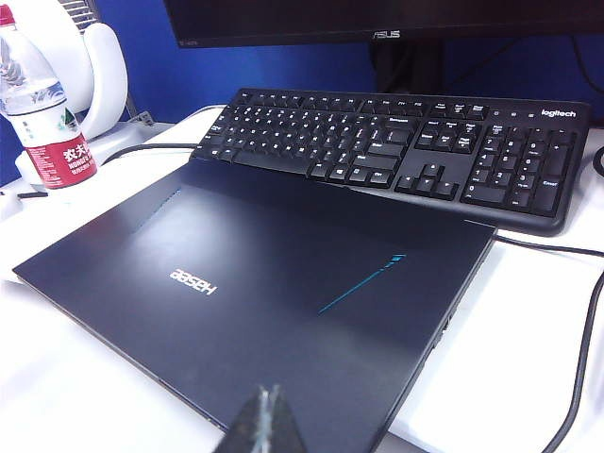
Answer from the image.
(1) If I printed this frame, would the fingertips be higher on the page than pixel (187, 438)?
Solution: Yes.
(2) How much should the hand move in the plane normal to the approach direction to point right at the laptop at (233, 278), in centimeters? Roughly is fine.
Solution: It's 5 cm left and 13 cm down in the gripper's frame.
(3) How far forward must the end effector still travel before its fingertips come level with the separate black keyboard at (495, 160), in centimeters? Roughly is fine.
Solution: 32 cm forward.
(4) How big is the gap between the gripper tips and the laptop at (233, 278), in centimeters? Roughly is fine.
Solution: 24 cm away.
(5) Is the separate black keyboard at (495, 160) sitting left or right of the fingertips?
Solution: That's right.
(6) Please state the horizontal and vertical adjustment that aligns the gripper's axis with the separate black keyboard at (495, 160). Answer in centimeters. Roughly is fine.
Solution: You'd move 18 cm right and 8 cm down.
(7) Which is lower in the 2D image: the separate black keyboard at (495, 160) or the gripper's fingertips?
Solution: The gripper's fingertips are lower in the 2D image.
